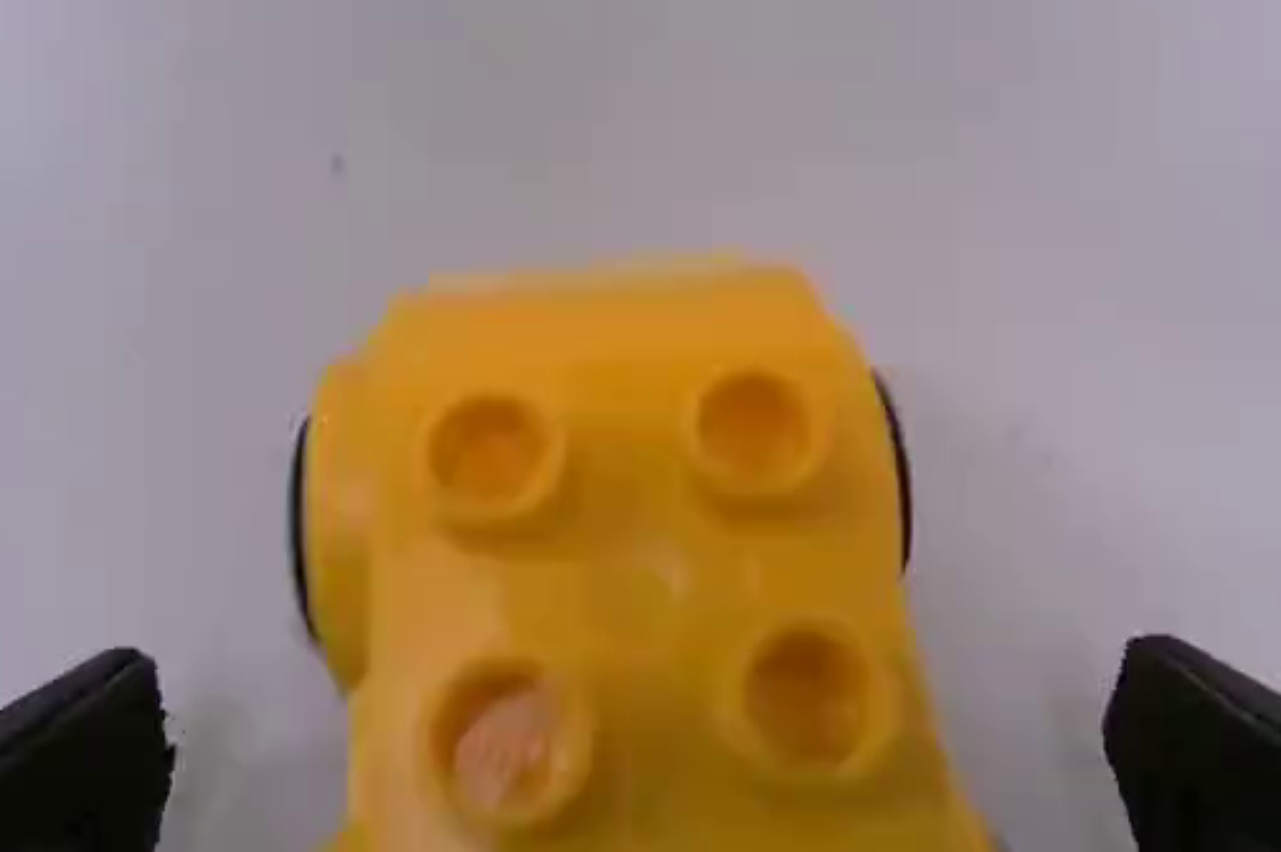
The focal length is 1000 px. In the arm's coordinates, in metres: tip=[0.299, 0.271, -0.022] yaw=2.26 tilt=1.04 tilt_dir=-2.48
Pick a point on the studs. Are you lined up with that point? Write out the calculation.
Studs: at (810, 690)
Spot straight below the gripper: (642, 700)
Error right in the picture ~ 0.009 m
Error up in the picture ~ -0.008 m
Picture right, in the arm's axes = (cos(yaw), sin(yaw)) = (cos(2.26), sin(2.26)) = (-0.636, 0.772)
Picture up, in the arm's axes = (-sin(yaw), cos(yaw)) = (-0.772, -0.636)
Move = error right * picture right + error up * picture up = 0.009 * (-0.636, 0.772) + (-0.008) * (-0.772, -0.636) = (0.000, 0.012) m
Target = tip + move = (0.299, 0.271) + (0.000, 0.012) = (0.299, 0.283) m
Distance to move = sqrt(0.000**2 + 0.012**2) = 0.012 m
Lined up (within 0.02 m)? 0.012 < 0.02, so yes
